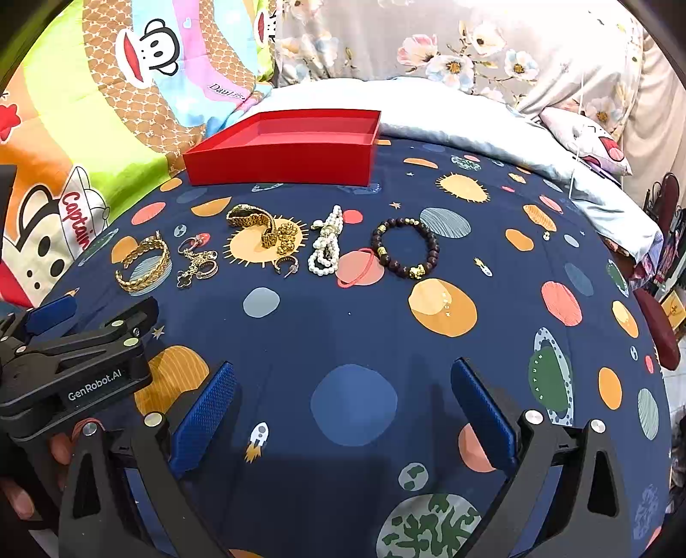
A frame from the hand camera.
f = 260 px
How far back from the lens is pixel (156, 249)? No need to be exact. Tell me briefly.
Roughly 8 in.
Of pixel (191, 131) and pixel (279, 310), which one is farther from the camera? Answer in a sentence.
Pixel (191, 131), it's more distant.
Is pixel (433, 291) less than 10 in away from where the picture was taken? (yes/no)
Yes.
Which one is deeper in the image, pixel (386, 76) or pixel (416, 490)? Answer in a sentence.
Pixel (386, 76) is deeper.
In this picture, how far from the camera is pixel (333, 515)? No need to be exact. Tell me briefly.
Maybe 3 in.
